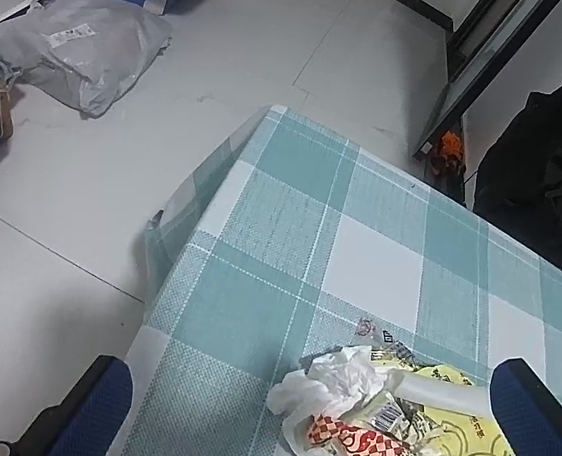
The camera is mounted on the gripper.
For the spot at (51, 138) and the spot at (39, 373), how much farther from the camera is the first, in mm? A rough figure will do. Just the number. 221
Which lies at the greater depth: the spot at (549, 335) or the spot at (184, 195)? spot at (184, 195)
Can you tell me which is farther away, the spot at (438, 85) or the spot at (397, 129)? spot at (438, 85)
What's the camera's distance to the spot at (481, 381), in mm? A rough figure will do. Just the number. 269
dist the spot at (397, 129) to the spot at (481, 381), in mm? A rough figure will do. Just the number. 1048
